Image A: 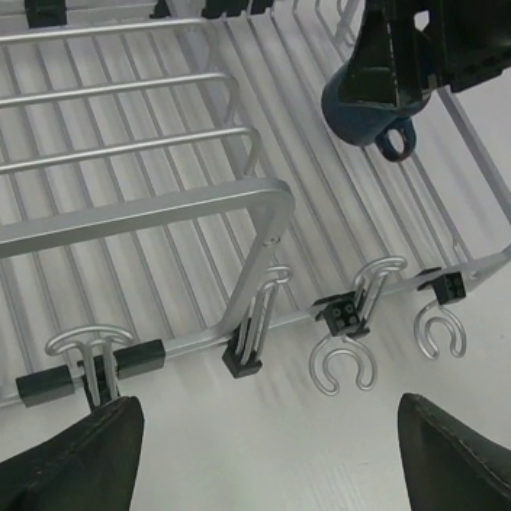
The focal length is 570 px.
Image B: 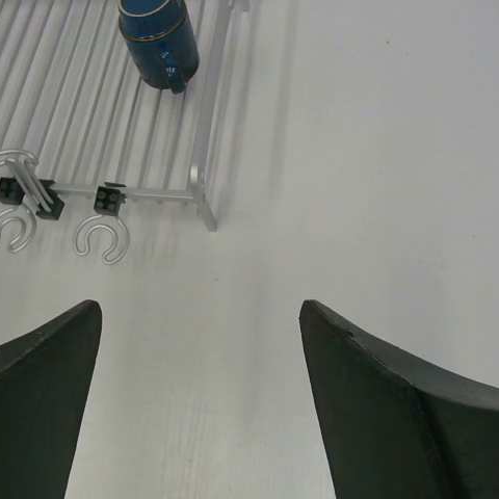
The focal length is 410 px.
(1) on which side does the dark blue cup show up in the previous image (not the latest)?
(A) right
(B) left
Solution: (A)
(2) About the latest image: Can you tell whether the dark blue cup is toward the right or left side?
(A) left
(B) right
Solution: (A)
